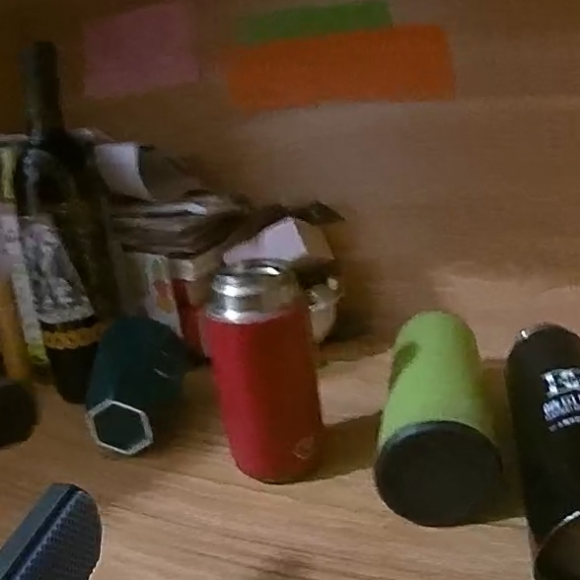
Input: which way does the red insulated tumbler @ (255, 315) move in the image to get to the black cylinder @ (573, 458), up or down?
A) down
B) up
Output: A
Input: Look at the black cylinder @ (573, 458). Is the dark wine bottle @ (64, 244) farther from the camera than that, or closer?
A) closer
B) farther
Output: B
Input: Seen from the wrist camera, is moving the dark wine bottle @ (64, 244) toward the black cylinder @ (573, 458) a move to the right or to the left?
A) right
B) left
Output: A
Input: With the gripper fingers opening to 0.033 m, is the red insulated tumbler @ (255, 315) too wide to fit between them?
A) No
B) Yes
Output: B
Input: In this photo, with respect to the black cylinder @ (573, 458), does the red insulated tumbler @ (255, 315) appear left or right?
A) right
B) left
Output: B
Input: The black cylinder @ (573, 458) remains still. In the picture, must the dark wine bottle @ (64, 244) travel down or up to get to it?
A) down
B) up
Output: A
